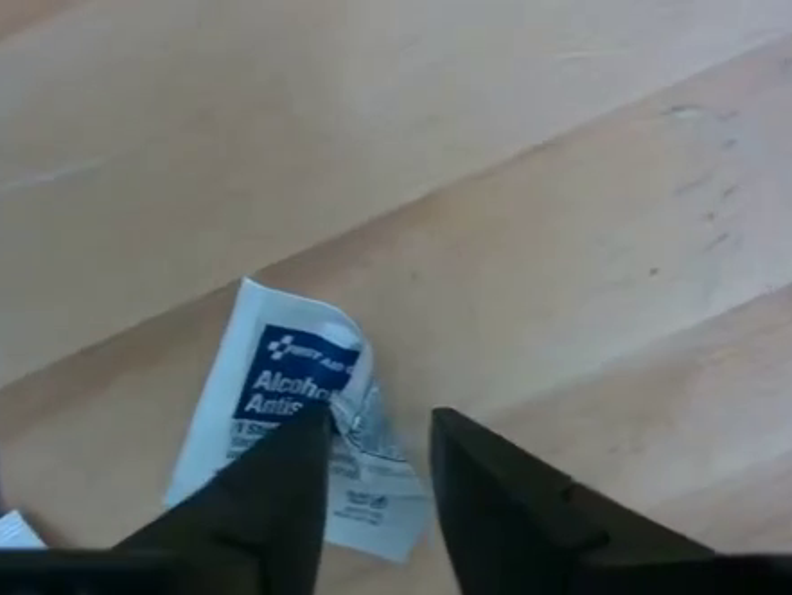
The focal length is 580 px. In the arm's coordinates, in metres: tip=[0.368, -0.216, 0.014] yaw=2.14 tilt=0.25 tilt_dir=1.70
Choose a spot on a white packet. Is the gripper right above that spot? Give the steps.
White packet: at (295, 356)
Going straight down, the gripper lands at: (371, 430)
Gap right in the picture ~ -0.014 m
Gap up in the picture ~ 0.019 m
Picture right, in the arm's axes = (cos(yaw), sin(yaw)) = (cos(2.14), sin(2.14)) = (-0.539, 0.842)
Picture up, in the arm's axes = (-sin(yaw), cos(yaw)) = (-0.842, -0.539)
Move = gap right * picture right + gap up * picture up = -0.014 * (-0.539, 0.842) + 0.019 * (-0.842, -0.539) = (-0.008, -0.022) m
Goal = tip + move = (0.368, -0.216) + (-0.008, -0.022) = (0.360, -0.238) m
Distance to move = sqrt((-0.008)**2 + (-0.022)**2) = 0.023 m
Lined up (within 0.02 m)? 0.023 >= 0.02, so no
